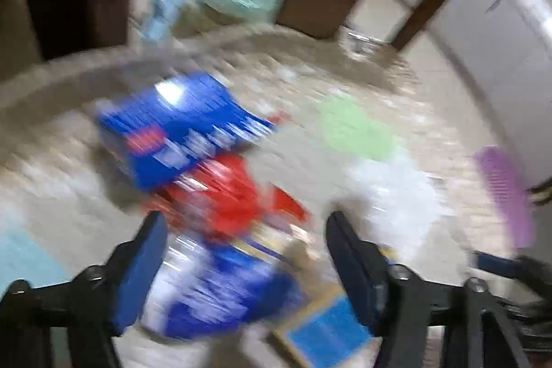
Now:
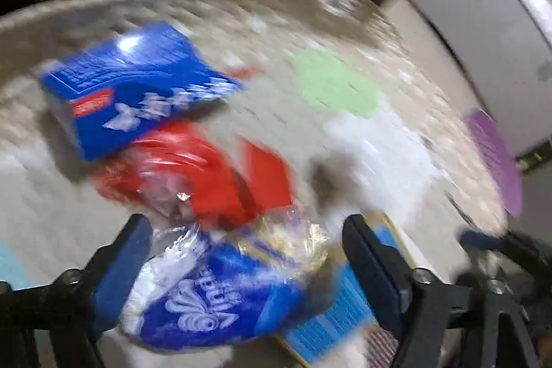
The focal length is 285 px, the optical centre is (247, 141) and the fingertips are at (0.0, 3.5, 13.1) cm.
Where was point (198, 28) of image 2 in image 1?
[236, 78]
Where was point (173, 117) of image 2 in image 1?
[213, 157]
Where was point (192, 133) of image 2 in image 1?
[228, 171]
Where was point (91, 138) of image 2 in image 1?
[143, 172]
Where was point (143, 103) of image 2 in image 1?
[186, 139]
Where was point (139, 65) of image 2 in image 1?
[186, 111]
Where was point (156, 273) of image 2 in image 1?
[175, 278]
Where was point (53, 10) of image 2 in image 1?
[111, 60]
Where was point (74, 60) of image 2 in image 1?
[127, 103]
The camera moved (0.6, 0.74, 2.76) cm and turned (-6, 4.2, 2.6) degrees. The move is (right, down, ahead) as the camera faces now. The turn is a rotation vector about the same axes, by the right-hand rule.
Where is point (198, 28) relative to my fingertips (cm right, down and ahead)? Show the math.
Same point in image 1: (236, 78)
Lens distortion: too large to triangulate
Depth ~ 20.3 cm
Right of the camera ~ -3.7 cm
Down from the camera ~ -8.6 cm
From the fingertips = (right, down, depth) - fingertips = (-3.7, -8.6, 20.3) - (0.0, 3.5, 13.1) = (-3.7, -12.1, 7.2) cm
Between the fingers? no
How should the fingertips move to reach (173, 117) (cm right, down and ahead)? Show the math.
Same point in image 1: (213, 157)
Lens distortion: too large to triangulate
Depth ~ 15.7 cm
Right of the camera = (x - centre x) * depth / focal length = (173 - 247) * 15.7 / 285 = -4.1 cm
Down from the camera = (y - centre y) * depth / focal length = (117 - 141) * 15.7 / 285 = -1.3 cm
From the fingertips = (right, down, depth) - fingertips = (-4.1, -1.3, 15.7) - (0.0, 3.5, 13.1) = (-4.1, -4.8, 2.6) cm
Between the fingers? no
